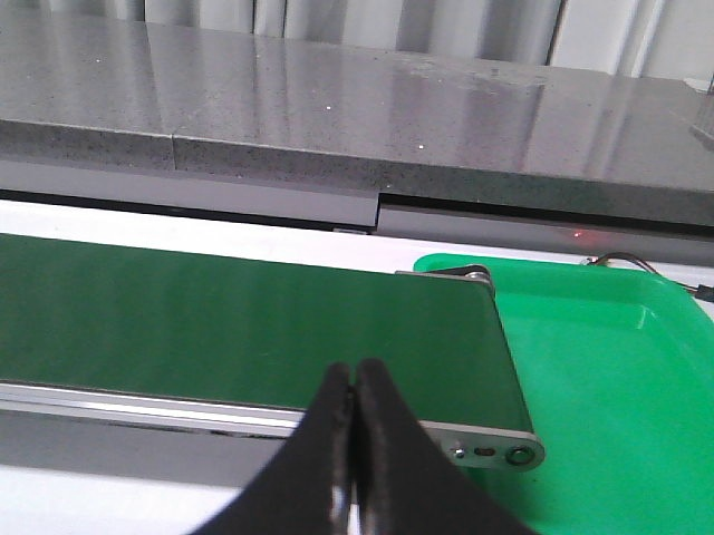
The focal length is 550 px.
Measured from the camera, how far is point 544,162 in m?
0.62

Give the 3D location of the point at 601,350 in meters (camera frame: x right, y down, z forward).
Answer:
(0.220, 0.085, 0.490)

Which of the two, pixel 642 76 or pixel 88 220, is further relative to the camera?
pixel 642 76

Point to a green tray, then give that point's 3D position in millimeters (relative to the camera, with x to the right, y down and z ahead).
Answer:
(625,391), at (218, 110, 444)

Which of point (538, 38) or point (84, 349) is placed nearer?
point (84, 349)

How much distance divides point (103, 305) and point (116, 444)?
0.09 metres

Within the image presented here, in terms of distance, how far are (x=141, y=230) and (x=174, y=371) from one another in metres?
0.31

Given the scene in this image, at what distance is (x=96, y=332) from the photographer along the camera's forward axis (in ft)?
1.14

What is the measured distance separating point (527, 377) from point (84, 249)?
0.36 m

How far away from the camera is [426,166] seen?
58.5 centimetres

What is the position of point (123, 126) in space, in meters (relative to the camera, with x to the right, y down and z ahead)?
(-0.244, -0.136, 0.587)

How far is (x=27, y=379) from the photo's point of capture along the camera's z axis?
308mm

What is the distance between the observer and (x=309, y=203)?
2.038ft

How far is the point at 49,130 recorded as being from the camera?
57.6 centimetres

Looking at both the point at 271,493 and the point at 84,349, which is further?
the point at 84,349

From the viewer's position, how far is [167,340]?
346mm

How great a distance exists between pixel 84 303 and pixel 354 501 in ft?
1.06

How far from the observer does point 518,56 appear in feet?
3.74
